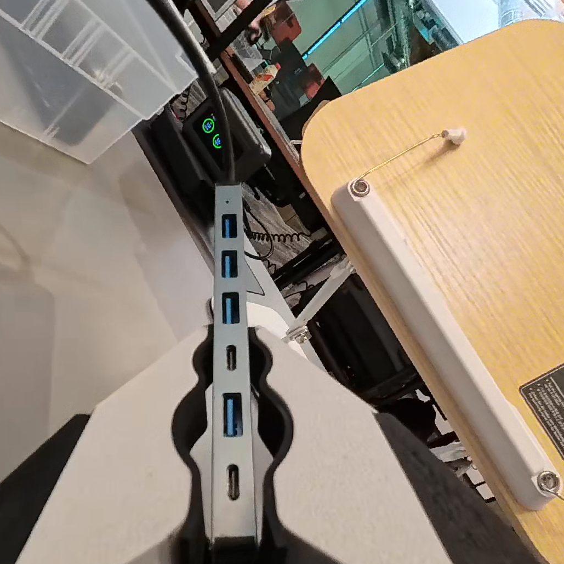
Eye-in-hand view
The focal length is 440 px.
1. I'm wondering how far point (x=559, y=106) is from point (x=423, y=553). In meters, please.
Approx. 0.364m.
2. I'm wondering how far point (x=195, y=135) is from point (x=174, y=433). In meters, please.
Approx. 0.437m.
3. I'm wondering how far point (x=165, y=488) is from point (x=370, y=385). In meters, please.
Approx. 1.664m.
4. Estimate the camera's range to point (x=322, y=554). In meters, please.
Approx. 0.060m.
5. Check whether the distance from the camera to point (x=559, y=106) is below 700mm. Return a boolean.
True
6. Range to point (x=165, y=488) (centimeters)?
Approx. 7.0cm.
